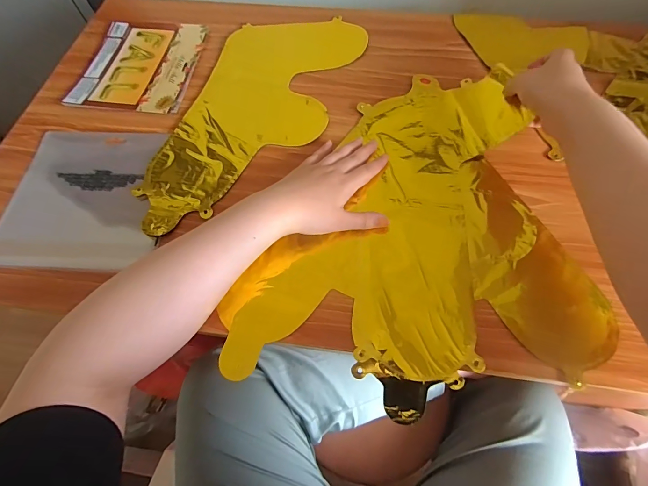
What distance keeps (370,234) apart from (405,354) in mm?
134

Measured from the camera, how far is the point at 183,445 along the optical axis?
0.45m

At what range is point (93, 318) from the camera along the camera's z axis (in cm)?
29.7

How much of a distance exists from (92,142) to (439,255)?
468mm

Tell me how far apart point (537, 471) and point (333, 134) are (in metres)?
0.53

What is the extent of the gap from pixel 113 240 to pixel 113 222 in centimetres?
2.8

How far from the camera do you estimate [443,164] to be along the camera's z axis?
1.376 feet

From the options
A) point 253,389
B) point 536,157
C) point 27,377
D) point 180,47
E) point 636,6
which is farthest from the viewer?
point 636,6

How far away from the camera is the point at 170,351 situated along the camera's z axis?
1.042ft

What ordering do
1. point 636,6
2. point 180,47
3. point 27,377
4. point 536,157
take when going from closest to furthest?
point 27,377
point 536,157
point 180,47
point 636,6

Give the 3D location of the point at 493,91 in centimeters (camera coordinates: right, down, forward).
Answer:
(23.6, -21.0, 45.5)

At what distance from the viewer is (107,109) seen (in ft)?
1.56

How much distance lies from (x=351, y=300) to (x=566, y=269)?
0.24 metres

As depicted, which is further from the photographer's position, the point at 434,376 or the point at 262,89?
the point at 262,89

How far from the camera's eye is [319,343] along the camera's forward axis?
338mm

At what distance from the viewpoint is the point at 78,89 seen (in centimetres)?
49.3

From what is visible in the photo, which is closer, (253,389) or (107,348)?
(107,348)

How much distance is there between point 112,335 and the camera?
292mm

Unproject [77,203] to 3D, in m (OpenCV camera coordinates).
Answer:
(-0.313, -0.050, 0.431)

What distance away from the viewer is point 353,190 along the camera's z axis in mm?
388

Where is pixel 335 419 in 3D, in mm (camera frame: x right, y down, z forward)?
(17, 251, 484)

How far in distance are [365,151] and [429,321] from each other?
0.22m
